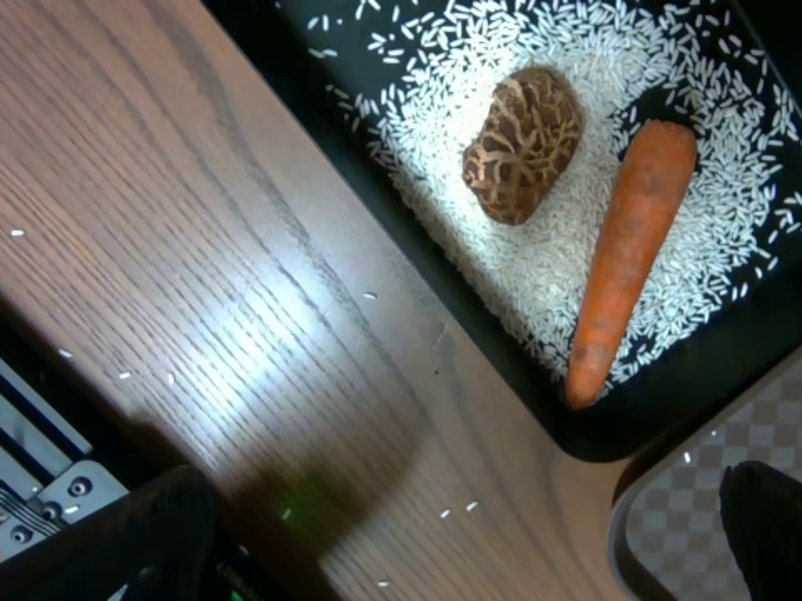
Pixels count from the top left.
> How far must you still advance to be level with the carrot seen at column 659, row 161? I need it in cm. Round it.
Approximately 15 centimeters.
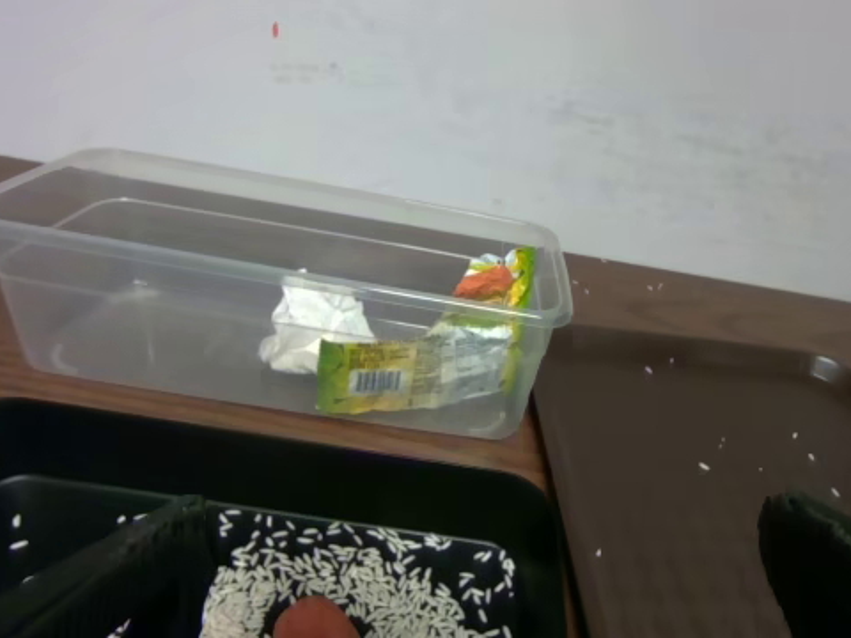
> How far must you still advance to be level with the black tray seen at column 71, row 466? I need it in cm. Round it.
Approximately 14 centimeters.
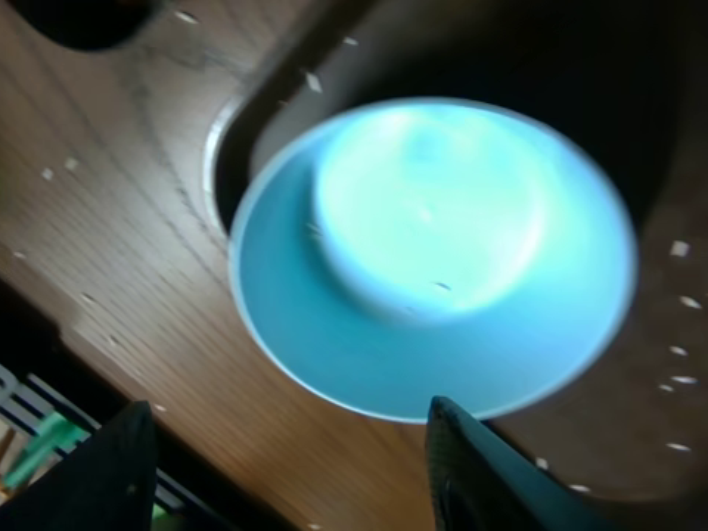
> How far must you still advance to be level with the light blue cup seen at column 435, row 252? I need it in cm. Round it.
Approximately 11 centimeters.
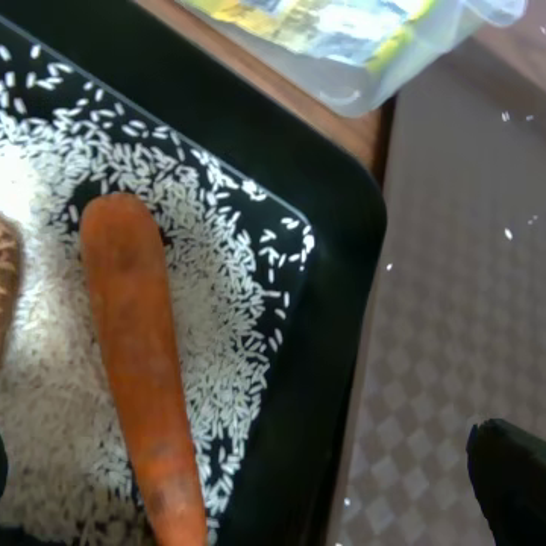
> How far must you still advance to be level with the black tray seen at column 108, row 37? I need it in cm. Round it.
Approximately 15 centimeters.
